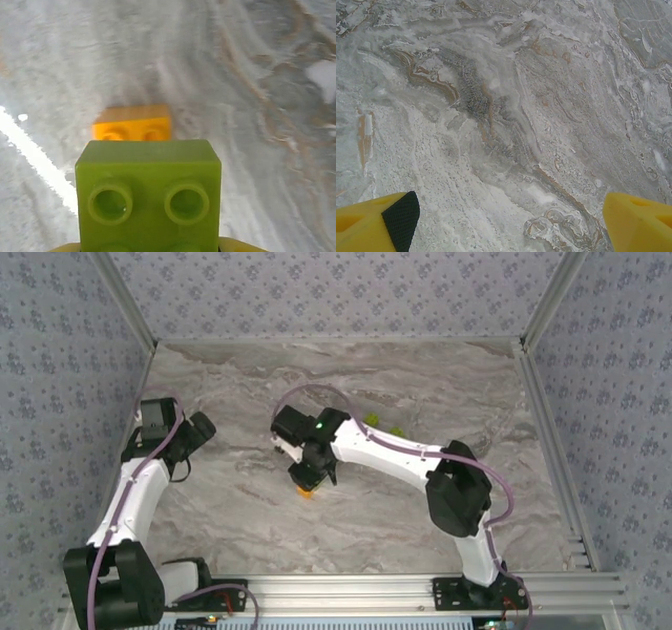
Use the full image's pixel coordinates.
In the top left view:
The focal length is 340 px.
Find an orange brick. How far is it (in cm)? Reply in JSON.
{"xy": [132, 123], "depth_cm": 13.8}
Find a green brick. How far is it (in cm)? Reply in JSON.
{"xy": [148, 207], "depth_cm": 7.6}
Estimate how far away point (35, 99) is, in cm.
17.5
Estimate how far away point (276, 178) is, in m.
0.180
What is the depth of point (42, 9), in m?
0.165
